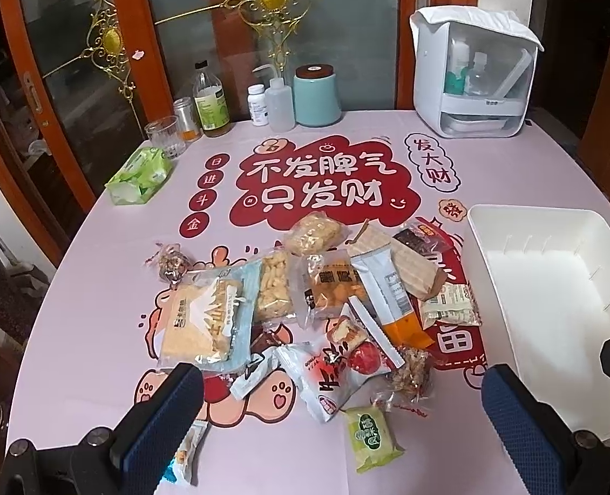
[request] What depth does the camera see the spot at column 84, row 245 at in cm? Use a full sentence.
[reply] The distance from the camera to the spot at column 84, row 245 is 56.6 cm.
[request] Estimate the distance that separates the spot at column 381, row 338 and the spot at column 508, row 103. Use cm. Use a full sentence.
[reply] The vector from the spot at column 381, row 338 to the spot at column 508, row 103 has a length of 60.6 cm.
[request] Guess how far the spot at column 508, row 103 is from the lens. Use cm. Use a full sentence.
[reply] Seen from the camera, the spot at column 508, row 103 lies at a depth of 58.0 cm.
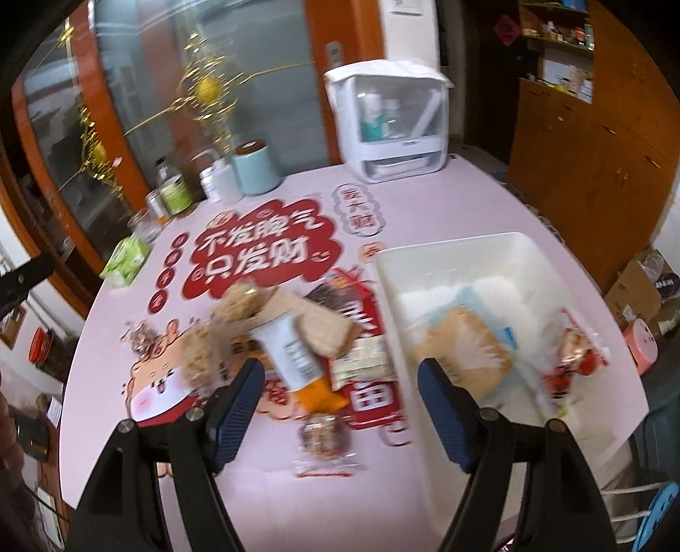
[request] What depth does the camera see the spot at column 225, row 147 at in cm? Use a full sentence.
[reply] The distance from the camera to the spot at column 225, row 147 is 60.4 cm.
[request] Estimate the distance that separates the spot at column 190, row 160 and the spot at column 271, row 304. Use cm. Use a full sentence.
[reply] The vector from the spot at column 190, row 160 to the spot at column 271, row 304 has a length of 61.7 cm.
[request] Guess how far the spot at column 259, row 116 is from the lens. Use cm. Use a full sentence.
[reply] Seen from the camera, the spot at column 259, row 116 lies at a depth of 57.2 cm.
